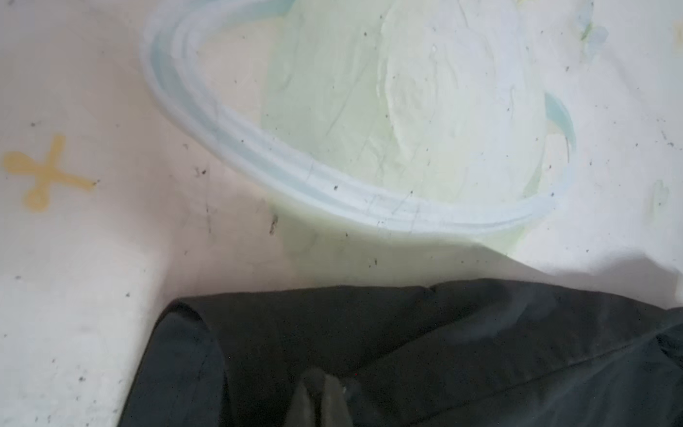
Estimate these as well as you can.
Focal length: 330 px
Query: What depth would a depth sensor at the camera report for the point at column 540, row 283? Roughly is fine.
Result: about 25 cm
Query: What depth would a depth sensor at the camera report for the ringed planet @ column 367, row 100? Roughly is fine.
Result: about 16 cm
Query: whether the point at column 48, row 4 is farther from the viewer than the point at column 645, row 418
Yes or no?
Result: no
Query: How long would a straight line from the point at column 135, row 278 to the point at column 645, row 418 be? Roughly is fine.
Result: about 50 cm
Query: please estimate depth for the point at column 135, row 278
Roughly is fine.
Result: about 12 cm
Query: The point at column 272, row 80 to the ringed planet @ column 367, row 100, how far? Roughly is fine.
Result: about 5 cm
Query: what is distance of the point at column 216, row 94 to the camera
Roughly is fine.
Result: about 12 cm
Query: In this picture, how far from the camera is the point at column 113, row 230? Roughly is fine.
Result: about 11 cm
